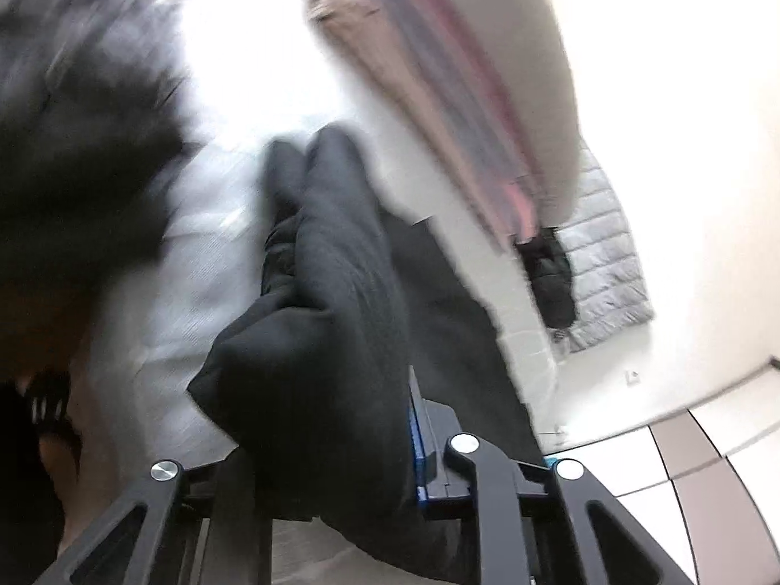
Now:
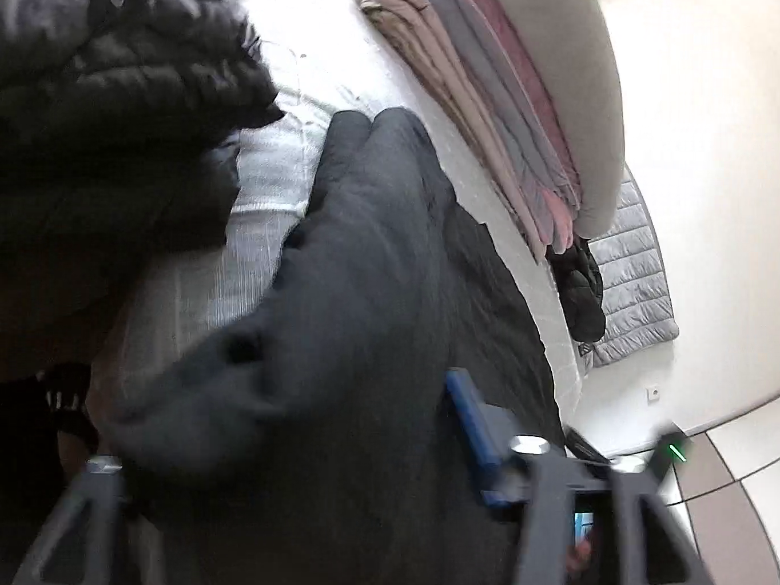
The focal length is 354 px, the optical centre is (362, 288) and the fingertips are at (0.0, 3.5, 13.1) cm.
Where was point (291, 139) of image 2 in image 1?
[218, 165]
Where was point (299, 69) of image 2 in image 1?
[234, 93]
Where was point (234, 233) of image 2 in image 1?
[175, 247]
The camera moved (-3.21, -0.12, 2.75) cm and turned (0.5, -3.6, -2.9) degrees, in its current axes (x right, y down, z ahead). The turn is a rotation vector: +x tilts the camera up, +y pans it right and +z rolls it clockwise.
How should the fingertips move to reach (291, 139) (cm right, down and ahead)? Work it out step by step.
Same point in image 1: (218, 165)
Lens distortion: too large to triangulate
Estimated depth ≈ 18.9 cm
Right of the camera ≈ -4.1 cm
Down from the camera ≈ -8.6 cm
From the fingertips = (right, down, depth) - fingertips = (-4.1, -8.6, 18.9) - (0.0, 3.5, 13.1) = (-4.1, -12.1, 5.8) cm
Between the fingers? no
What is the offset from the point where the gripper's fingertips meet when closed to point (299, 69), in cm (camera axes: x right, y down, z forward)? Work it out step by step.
Same point in image 1: (234, 93)
Lens distortion: too large to triangulate
Estimated depth ≈ 21.5 cm
Right of the camera ≈ -4.5 cm
Down from the camera ≈ -15.7 cm
From the fingertips = (right, down, depth) - fingertips = (-4.5, -15.7, 21.5) - (0.0, 3.5, 13.1) = (-4.5, -19.2, 8.4) cm
Between the fingers? no
